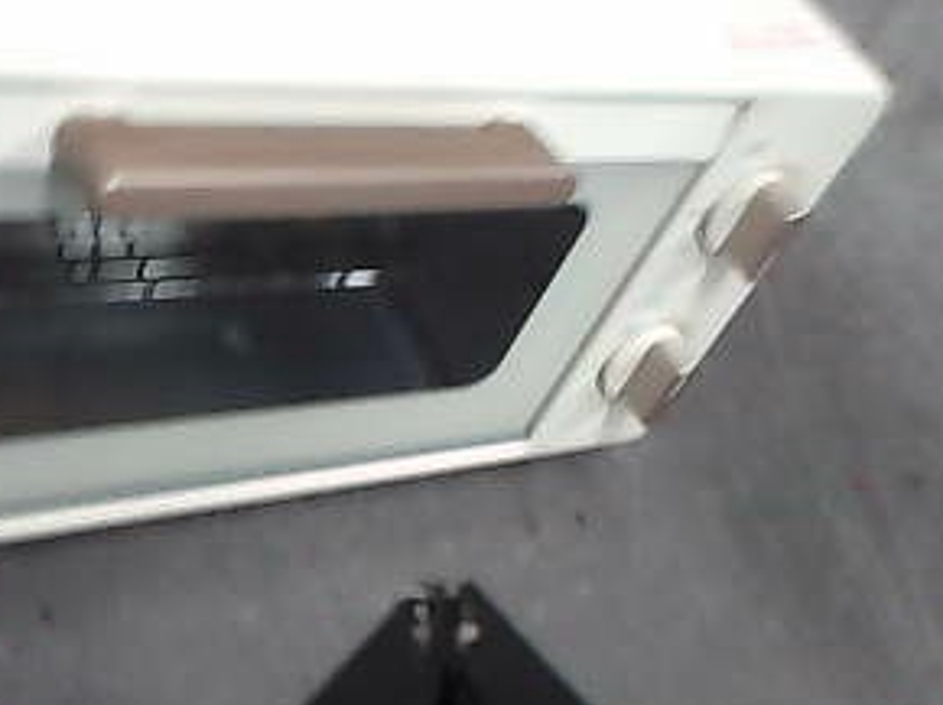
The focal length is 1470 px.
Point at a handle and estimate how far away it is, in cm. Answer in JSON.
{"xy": [134, 170], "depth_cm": 32.3}
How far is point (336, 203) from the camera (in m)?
0.35
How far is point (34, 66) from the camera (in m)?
0.32
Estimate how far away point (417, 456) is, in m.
0.52
